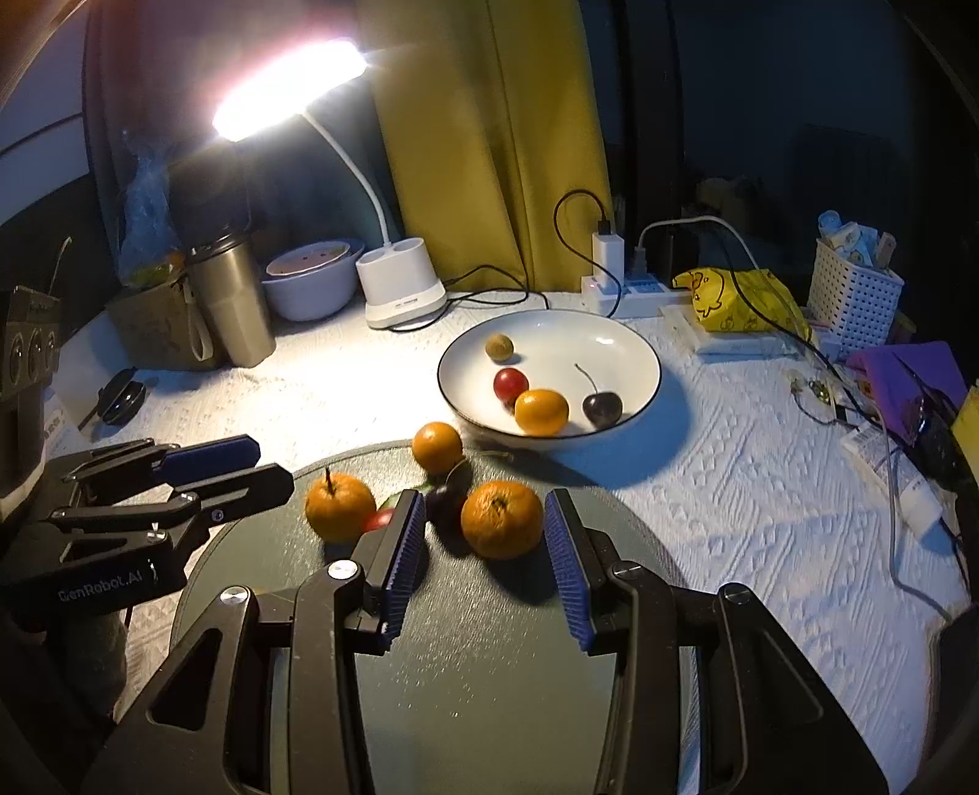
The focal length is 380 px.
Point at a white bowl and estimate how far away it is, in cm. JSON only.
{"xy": [552, 340], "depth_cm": 34.9}
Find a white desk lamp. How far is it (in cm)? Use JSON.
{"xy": [402, 288], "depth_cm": 44.6}
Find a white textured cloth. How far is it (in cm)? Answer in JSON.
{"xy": [752, 495], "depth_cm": 19.8}
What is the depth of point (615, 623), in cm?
6.5
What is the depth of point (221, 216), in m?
0.406
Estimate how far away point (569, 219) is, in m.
0.392
